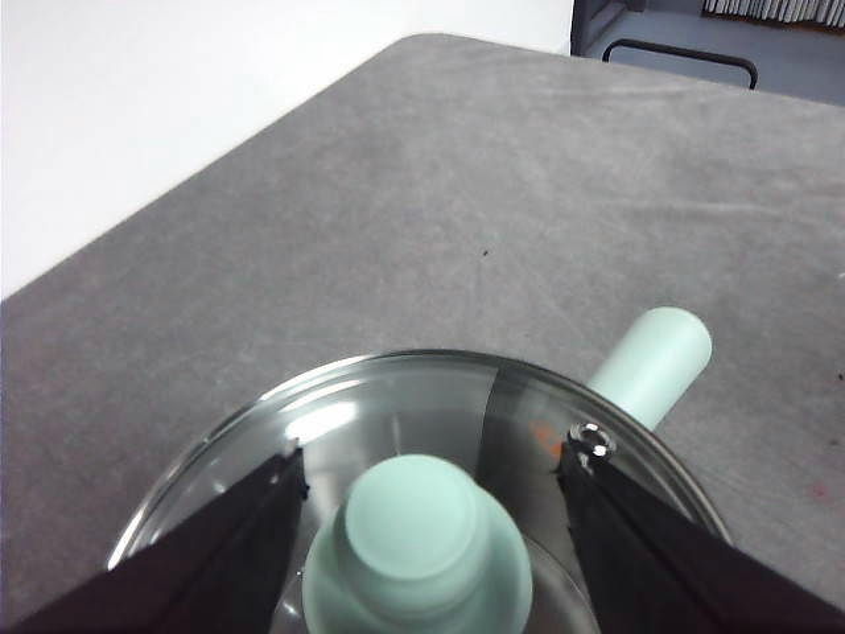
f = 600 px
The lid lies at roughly 0.197 m from the camera.
